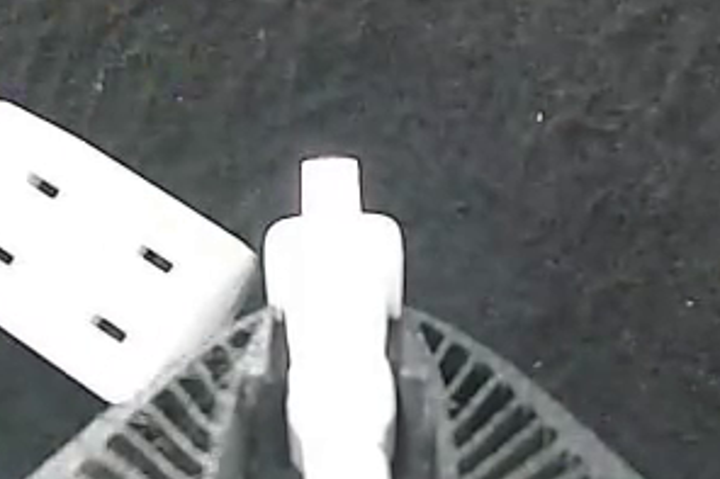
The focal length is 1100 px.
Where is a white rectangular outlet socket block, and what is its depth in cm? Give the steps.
Location: (110, 278)
Opposite edges: (10, 334), (122, 166)
Span in the image = √((122 - 10)² + (334 - 166)²) = 202 px
Actual span ≈ 3.0 cm
Distance from the camera = focal length × actual span / span in the image = 1100 × 3.0 / 202 = 16.3 cm
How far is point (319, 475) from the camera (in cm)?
11.8
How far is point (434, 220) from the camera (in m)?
0.177
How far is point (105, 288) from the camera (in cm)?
16.3
